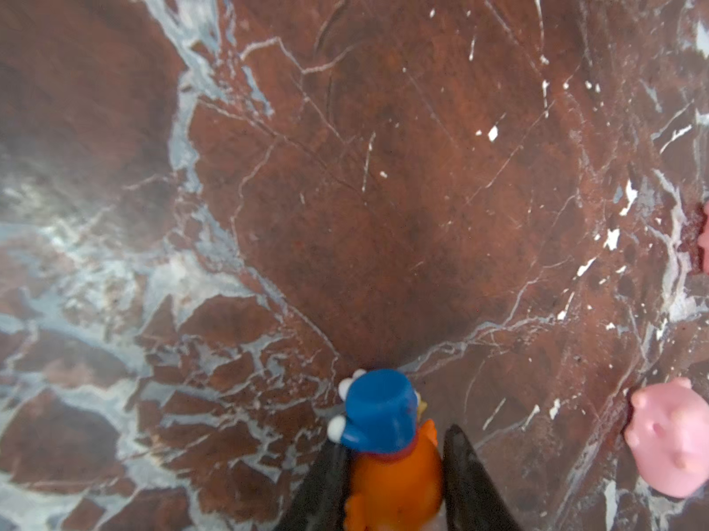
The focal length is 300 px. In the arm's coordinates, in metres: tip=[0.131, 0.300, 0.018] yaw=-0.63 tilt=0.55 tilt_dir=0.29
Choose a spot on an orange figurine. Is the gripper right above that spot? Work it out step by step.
Orange figurine: pixel (393, 478)
Spot straight below the gripper: (389, 438)
Gap right in the image ≈ -0.006 m
Gap up in the image ≈ 0.002 m
Image right, in the arm's axes = (cos(yaw), sin(yaw)) = (cos(-0.63), sin(-0.63)) = (0.808, -0.589)
Image up, in the arm's axes = (-sin(yaw), cos(yaw)) = (0.589, 0.808)
Move = gap right * image right + gap up * image up = -0.006 * (0.808, -0.589) + 0.002 * (0.589, 0.808) = (-0.004, 0.005) m
Target = tip + move = (0.131, 0.300) + (-0.004, 0.005) = (0.127, 0.305) m
Distance to move = sqrt((-0.004)^2 + 0.005^2) = 0.006 m
Lined up (within 0.02 m)? 0.006 < 0.02, so yes
